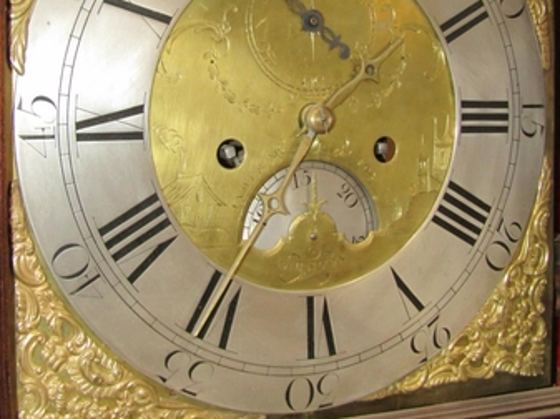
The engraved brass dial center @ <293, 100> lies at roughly 625 mm from the camera.
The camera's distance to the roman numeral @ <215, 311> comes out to 608 mm.
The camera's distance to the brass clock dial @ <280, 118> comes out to 622 mm.
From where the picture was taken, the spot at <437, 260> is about 651 mm away.
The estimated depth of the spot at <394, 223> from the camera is 645 mm.
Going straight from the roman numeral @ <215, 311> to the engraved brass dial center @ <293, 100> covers 112 mm.
